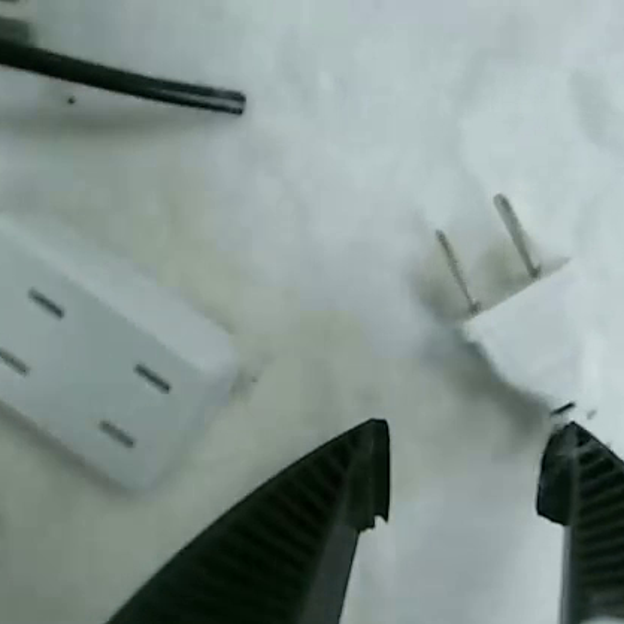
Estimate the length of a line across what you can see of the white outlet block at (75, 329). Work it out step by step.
Real span ≈ 3.7 cm
Edge pixels: (16, 415), (124, 261)
Apparent span = √((124 − 16)² + (415 − 261)²) = 188 px
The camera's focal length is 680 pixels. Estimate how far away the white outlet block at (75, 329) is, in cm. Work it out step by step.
Depth = focal length × real span ÷ apparent span = 680 × 3.7 ÷ 188 = 13.4 cm
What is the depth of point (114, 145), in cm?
14.0
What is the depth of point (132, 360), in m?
0.132
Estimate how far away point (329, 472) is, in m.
0.118
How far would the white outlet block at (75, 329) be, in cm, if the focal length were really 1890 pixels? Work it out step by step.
Depth = focal length × real span ÷ apparent span = 1890 × 3.7 ÷ 188 = 37.2 cm
